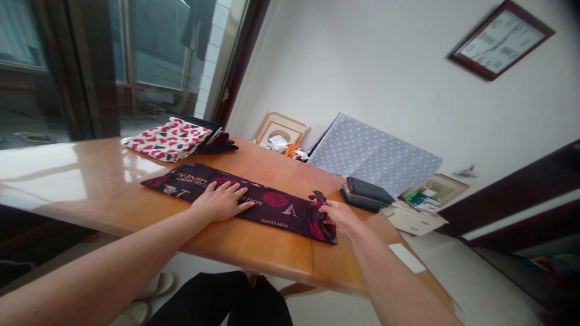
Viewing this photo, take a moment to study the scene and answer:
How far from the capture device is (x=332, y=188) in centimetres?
79.4

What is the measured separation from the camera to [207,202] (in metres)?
0.335

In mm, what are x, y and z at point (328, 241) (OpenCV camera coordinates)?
(105, 279, 409)

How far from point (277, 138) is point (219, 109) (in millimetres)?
619

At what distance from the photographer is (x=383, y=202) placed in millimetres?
679

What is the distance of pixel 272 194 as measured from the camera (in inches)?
20.14

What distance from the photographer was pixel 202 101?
1292 mm

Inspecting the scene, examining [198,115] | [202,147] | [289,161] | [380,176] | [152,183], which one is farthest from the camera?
[380,176]

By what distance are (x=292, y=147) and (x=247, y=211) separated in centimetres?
120.5

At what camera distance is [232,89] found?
47.31 inches

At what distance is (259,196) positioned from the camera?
0.480 m

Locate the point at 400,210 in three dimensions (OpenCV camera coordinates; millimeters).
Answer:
(1298, 680, 1729)

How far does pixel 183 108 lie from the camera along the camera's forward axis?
148.3 centimetres

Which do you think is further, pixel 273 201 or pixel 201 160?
pixel 201 160

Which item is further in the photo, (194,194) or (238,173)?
(238,173)

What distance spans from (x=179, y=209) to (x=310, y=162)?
132.6 centimetres

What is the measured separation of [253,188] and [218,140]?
356 millimetres

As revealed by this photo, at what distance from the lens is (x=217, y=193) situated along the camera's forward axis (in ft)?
1.253

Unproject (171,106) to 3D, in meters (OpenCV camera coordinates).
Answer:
(-1.224, -0.828, 1.480)

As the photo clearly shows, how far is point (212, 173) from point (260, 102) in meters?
1.366

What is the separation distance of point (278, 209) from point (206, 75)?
1.481 m

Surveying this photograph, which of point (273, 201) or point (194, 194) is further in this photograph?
point (273, 201)

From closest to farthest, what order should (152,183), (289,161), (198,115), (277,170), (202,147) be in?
(152,183) < (202,147) < (277,170) < (289,161) < (198,115)
